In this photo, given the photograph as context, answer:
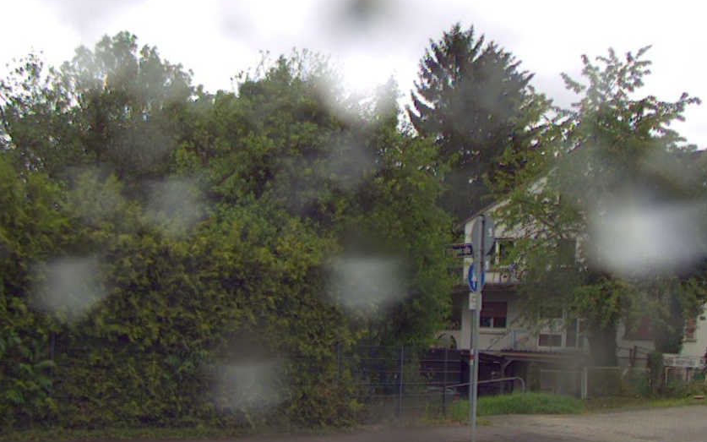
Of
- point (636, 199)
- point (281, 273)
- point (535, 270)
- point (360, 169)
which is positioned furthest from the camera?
point (535, 270)

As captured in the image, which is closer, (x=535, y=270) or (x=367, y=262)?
(x=367, y=262)

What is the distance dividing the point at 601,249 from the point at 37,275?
23149mm

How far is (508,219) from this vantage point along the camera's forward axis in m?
33.1

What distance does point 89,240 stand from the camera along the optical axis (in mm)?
10537

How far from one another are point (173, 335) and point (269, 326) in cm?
163

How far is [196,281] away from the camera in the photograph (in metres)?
11.6

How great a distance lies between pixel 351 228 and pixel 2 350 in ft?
22.2

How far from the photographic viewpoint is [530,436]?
42.0ft

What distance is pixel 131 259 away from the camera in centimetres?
1094

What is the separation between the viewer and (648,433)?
14.8 m

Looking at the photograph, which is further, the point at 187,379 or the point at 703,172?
the point at 703,172

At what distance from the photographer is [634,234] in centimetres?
2900

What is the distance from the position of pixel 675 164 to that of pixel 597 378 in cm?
728

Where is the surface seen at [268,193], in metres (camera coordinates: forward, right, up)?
(14.87, -1.53, 0.46)

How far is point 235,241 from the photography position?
39.8 ft

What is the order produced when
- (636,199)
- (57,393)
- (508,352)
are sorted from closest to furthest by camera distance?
(57,393), (636,199), (508,352)

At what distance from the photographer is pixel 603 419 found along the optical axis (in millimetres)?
16906

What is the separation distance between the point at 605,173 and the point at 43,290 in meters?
24.0

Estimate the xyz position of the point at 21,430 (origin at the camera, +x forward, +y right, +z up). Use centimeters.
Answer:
(968, -411, -247)

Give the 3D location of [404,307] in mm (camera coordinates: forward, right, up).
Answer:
(15320, 882, -1502)

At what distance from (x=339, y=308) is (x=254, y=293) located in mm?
1756

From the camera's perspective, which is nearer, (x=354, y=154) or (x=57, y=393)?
(x=57, y=393)
